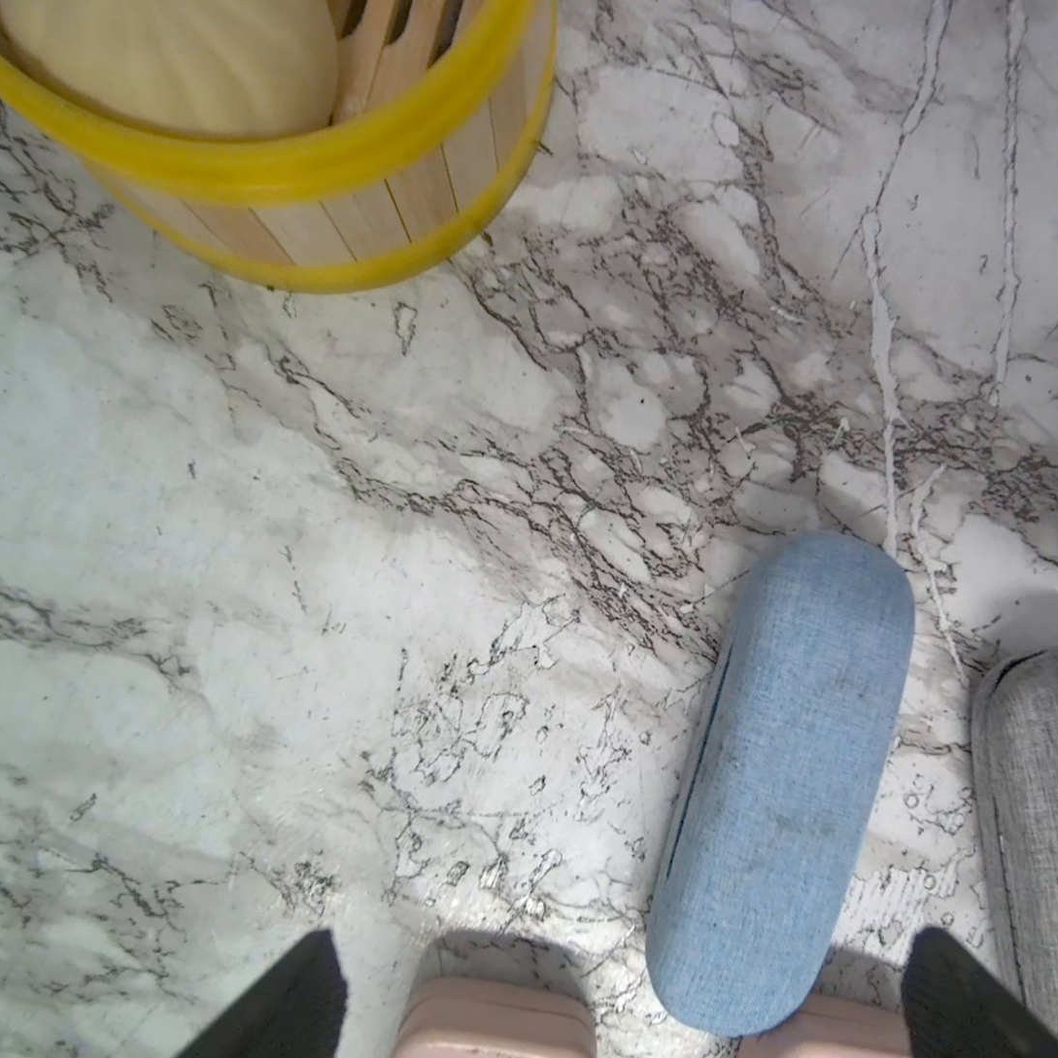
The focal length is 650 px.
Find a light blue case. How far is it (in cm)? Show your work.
Pixel: (787, 759)
Edge pixels: (704, 1030), (853, 538)
Size in pixels = √((853 - 704)² + (1030 - 538)²) = 514 px
True size ≈ 15.4 cm
Distance = focal length × true size / size in pixels = 650 × 15.4 / 514 = 19.5 cm
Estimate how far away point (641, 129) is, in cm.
22.6
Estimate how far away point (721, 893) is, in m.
0.20
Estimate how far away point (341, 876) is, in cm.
22.3
